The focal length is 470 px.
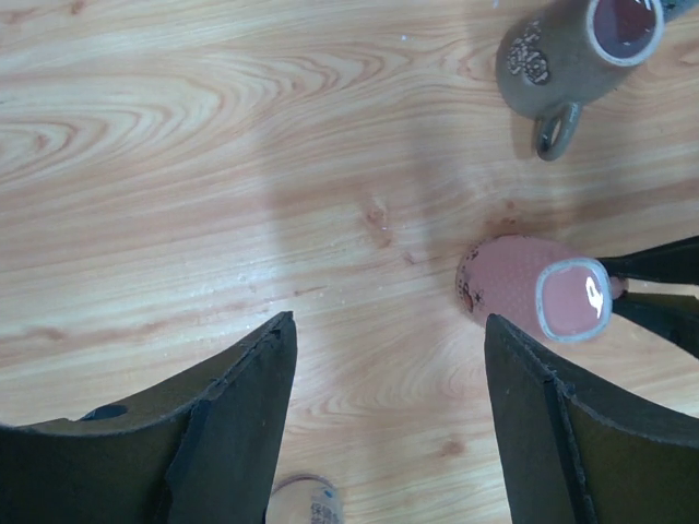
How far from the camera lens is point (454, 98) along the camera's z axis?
0.987 feet

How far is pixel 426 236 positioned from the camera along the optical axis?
0.31 meters

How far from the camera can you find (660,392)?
0.34 metres

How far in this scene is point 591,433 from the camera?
0.07 metres

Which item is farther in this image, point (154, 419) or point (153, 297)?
point (153, 297)

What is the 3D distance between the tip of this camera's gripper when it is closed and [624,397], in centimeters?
7.7

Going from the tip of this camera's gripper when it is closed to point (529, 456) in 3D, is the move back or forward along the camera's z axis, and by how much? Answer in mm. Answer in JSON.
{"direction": "back", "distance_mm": 51}

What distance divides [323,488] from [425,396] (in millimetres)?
91

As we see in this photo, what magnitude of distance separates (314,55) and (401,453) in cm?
27.1

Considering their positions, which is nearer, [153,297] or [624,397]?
[624,397]

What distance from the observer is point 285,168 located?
0.30 metres

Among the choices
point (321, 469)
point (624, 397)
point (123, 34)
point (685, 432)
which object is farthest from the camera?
point (321, 469)

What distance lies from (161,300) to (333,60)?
0.601ft

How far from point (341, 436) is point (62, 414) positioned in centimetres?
17.6

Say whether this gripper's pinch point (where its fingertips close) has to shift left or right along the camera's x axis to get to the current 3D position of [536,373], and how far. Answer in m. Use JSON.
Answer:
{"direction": "right", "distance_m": 0.026}

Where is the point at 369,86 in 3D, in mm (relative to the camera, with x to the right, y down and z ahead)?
(13, -110, 296)

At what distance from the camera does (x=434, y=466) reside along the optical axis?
334 mm

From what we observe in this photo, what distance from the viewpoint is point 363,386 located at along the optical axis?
32.2 cm

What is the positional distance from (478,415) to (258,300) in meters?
0.17

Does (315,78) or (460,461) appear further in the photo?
(460,461)

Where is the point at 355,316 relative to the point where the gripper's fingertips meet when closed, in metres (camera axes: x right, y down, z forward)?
(-0.008, 0.017, 0.166)

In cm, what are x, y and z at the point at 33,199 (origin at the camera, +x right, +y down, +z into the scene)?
(-18.4, -3.7, 29.2)

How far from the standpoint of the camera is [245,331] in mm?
311

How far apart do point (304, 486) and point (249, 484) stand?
23.5cm

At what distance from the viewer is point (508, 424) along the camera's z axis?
114 mm

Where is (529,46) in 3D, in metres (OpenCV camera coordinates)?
(0.101, -0.122, 0.258)

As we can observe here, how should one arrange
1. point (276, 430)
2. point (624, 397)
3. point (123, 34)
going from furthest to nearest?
point (123, 34) → point (276, 430) → point (624, 397)
